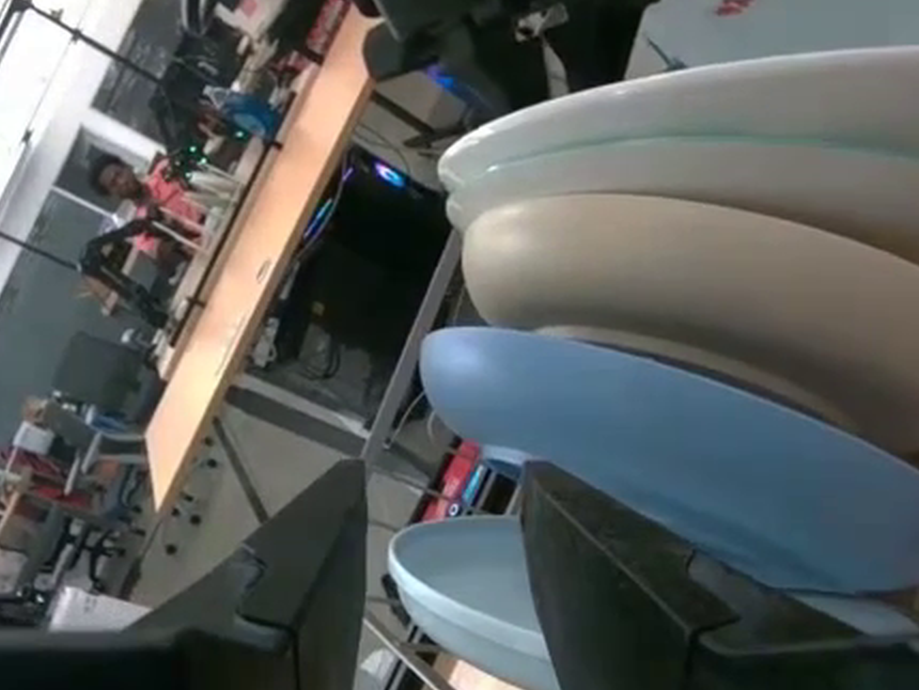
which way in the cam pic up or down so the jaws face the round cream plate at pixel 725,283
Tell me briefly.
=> Should be up.
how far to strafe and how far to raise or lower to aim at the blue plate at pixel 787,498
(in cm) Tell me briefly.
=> Jog 9.8 cm right and 4.0 cm down.
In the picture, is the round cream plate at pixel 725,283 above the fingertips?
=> Yes.
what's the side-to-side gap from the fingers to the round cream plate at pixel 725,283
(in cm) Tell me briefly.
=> For the round cream plate at pixel 725,283: 8.7 cm right.
